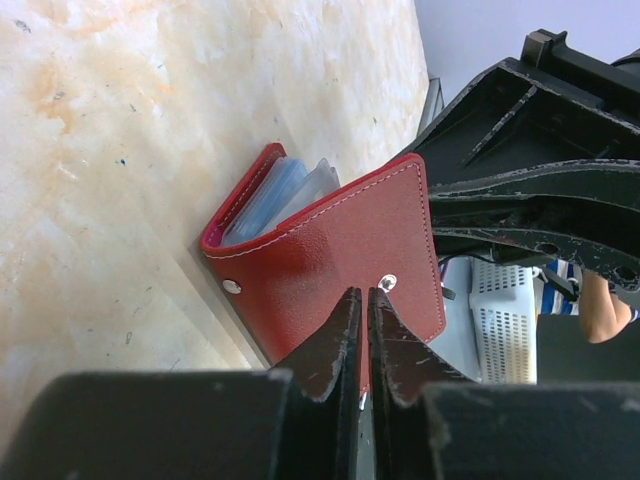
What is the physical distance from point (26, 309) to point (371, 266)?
4.02 inches

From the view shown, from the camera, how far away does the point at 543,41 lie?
0.555ft

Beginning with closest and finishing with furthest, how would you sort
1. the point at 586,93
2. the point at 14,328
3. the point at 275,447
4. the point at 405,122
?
the point at 275,447 → the point at 14,328 → the point at 586,93 → the point at 405,122

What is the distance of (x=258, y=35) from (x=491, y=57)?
53.5cm

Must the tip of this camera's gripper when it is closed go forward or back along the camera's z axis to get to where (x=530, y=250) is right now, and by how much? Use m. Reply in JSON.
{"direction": "forward", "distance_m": 0.042}

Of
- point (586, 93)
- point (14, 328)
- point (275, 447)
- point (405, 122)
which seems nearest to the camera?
point (275, 447)

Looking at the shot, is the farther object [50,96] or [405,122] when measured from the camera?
[405,122]

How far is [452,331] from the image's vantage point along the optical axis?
583mm

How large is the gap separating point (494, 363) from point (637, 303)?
0.506 m

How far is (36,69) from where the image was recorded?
105 millimetres

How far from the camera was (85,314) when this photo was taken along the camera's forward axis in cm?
11.2

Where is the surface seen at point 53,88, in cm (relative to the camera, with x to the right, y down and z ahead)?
(-6.3, -3.6, 10.8)

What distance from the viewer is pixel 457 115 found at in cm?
18.1

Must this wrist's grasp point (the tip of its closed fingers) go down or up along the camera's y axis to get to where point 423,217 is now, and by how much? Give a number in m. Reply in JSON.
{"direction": "up", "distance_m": 0.028}

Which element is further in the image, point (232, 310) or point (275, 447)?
point (232, 310)

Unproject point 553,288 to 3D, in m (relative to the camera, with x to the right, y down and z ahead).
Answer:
(0.846, 0.176, 1.482)

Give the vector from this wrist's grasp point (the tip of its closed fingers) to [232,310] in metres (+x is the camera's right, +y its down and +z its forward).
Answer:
(-0.047, 0.007, 0.016)

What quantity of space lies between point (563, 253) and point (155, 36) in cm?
17.8

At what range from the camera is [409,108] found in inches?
18.13

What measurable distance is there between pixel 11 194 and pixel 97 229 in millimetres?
21

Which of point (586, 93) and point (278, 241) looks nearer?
point (278, 241)

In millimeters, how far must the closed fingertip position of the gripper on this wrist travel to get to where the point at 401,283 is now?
29

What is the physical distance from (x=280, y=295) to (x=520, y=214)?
10.9 cm

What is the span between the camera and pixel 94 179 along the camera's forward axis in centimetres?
11.6

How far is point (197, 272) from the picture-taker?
14.8cm

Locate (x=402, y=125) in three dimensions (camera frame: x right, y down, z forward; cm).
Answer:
(8.3, -11.4, 42.3)

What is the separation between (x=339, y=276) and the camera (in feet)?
0.508
